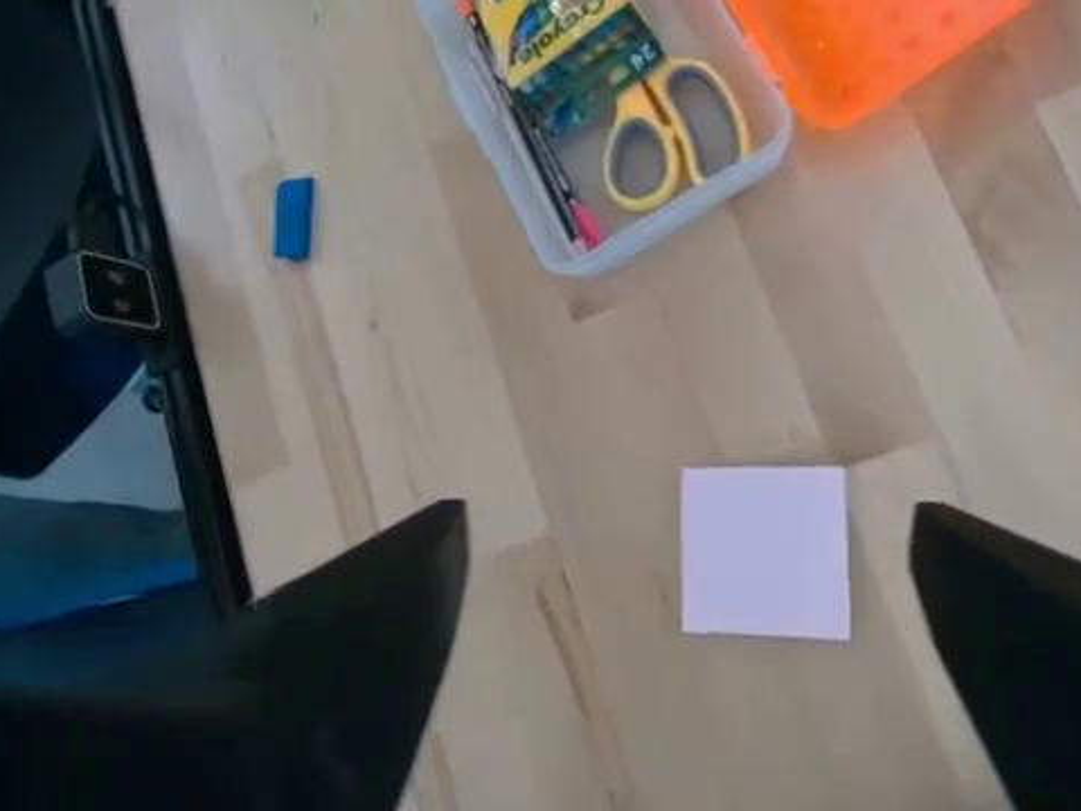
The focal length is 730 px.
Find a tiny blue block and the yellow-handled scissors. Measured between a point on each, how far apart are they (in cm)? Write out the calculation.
Tiny blue block: at (298, 188), depth ≈ 42.7 cm
Yellow-handled scissors: at (651, 116), depth ≈ 36.1 cm
Difference across the image ≈ 20.7 cm
Depth difference = 42.7 - 36.1 = 6.6 cm
Distance = √(difference across the image² + depth difference²) = √(20.7² + 6.6²) = 21.7 cm
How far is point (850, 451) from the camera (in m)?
0.33
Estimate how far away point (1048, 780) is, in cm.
8.0
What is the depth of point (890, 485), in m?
0.33
